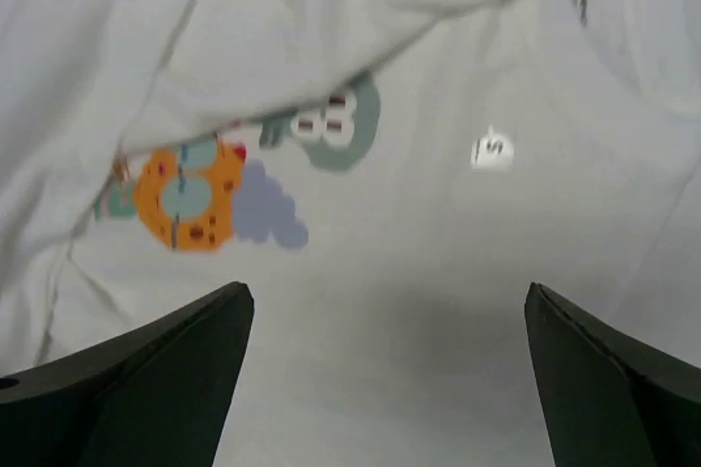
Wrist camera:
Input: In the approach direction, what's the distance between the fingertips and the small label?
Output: 0.10 metres along the approach axis.
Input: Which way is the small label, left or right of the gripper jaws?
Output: Right, no doubt.
